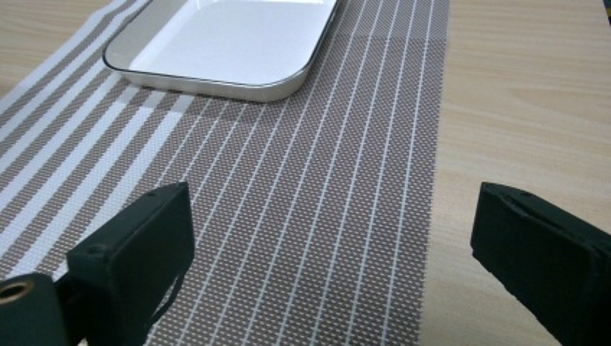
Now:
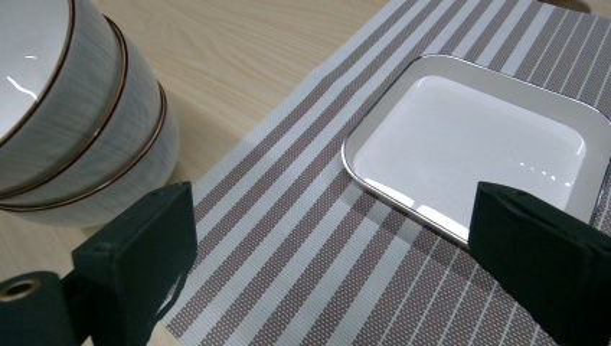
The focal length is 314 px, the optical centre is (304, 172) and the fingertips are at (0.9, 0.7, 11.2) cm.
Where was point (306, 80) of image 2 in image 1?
[87, 22]
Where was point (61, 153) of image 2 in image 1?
out of view
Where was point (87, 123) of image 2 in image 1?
out of view
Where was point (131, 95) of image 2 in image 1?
out of view
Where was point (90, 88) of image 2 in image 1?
out of view
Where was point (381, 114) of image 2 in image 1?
[154, 23]
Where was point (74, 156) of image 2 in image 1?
out of view
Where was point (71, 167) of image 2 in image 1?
out of view
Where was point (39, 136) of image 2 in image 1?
out of view
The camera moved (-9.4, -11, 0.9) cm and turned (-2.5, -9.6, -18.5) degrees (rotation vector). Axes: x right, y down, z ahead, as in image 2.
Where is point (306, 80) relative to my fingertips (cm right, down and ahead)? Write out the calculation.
Same point in image 1: (87, 22)
Lens distortion: small
Corrected for the turn = (87, 22) rotated by (2.5, 9.6, 18.5) degrees = (207, -32)
Disparity in y = -32 − 80 = -112 px
Pixels from centre = -32 − 172 = -204 px
Depth = (focal length × move down − pixels from centre × move ahead) / disparity = (314 × (-11) − (-204) × 0.9) / (-112) = (-3454 − (-183.6)) / (-112) = -3270.4 / (-112) = 29.2 cm
Right of the camera = (x − centre x) × depth / focal length = (306 − 304) × 29.2 / 314 = 0.2 cm
Down from the camera = (y − centre y) × depth / focal length = (80 − 172) × 29.2 / 314 = -8.6 cm
Offset = (right, down, depth) − fingertips = (0.2, -8.6, 29.2) − (0.9, 0.7, 11.2) = (-0.7, -9.3, 18.0) cm
Between the fingers? no
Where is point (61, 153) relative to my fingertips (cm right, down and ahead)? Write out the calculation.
Same point in image 1: out of view, so can't triangulate
Depth ≈ 13.9 cm
Right of the camera ≈ -10.9 cm
Down from the camera ≈ -0.9 cm
Offset = (right, down, depth) − fingertips = (-10.9, -0.9, 13.9) − (0.9, 0.7, 11.2) = (-11.8, -1.6, 2.7) cm
Between the fingers? no
